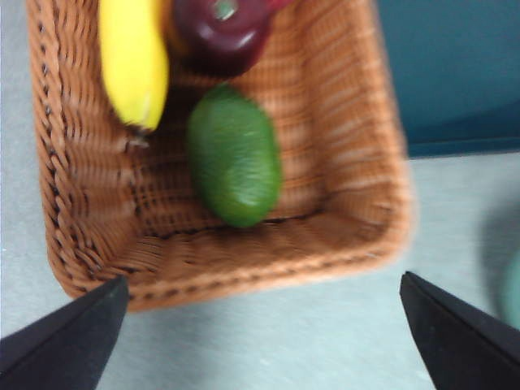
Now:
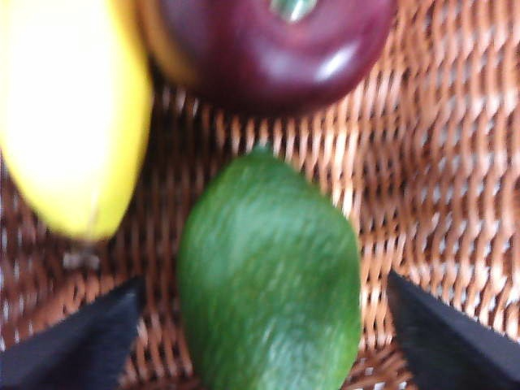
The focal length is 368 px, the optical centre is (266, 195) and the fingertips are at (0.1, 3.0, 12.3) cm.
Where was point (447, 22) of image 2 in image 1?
[317, 28]
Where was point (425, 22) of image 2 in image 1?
[309, 30]
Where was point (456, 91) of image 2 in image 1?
[327, 61]
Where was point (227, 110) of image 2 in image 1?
[202, 71]
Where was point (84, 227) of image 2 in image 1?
[142, 119]
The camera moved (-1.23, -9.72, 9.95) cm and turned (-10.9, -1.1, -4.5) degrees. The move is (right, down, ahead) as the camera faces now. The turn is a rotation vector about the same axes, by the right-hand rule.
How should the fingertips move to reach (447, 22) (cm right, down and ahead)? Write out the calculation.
In image 1: (317, 28)
Lens distortion: small
Without the rotation = (317, 28) rotated by (10.9, 1.1, 4.5) degrees = (348, -61)
Disparity in x = 348 - 447 = -99 px
Pixels from centre = 348 - 266 = 82 px
Depth = (focal length * move right - pixels from centre * move ahead) / disparity = (368 * (-1.23) - 82 * 9.95) / (-99) = (-452.64 - 815.9) / (-99) = -1268.54 / (-99) = 12.8 cm
Right of the camera = (x - centre x) * depth / focal length = (447 - 266) * 12.8 / 368 = 6.3 cm
Down from the camera = (y - centre y) * depth / focal length = (22 - 195) * 12.8 / 368 = -6.0 cm
Offset = (right, down, depth) - fingertips = (6.3, -6.0, 12.8) - (0.1, 3.0, 12.3) = (6.2, -9.0, 0.5) cm
Between the fingers? no
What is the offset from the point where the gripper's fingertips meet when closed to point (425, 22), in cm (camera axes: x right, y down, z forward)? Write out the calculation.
In image 1: (309, 30)
Lens distortion: small
Without the rotation = (309, 30) rotated by (10.9, 1.1, 4.5) degrees = (339, -59)
Disparity in x = 339 - 425 = -86 px
Pixels from centre = 339 - 266 = 73 px
Depth = (focal length * move right - pixels from centre * move ahead) / disparity = (368 * (-1.23) - 73 * 9.95) / (-86) = (-452.64 - 726.35) / (-86) = -1178.99 / (-86) = 13.7 cm
Right of the camera = (x - centre x) * depth / focal length = (425 - 266) * 13.7 / 368 = 5.9 cm
Down from the camera = (y - centre y) * depth / focal length = (22 - 195) * 13.7 / 368 = -6.4 cm
Offset = (right, down, depth) - fingertips = (5.9, -6.4, 13.7) - (0.1, 3.0, 12.3) = (5.8, -9.4, 1.4) cm
Between the fingers? no
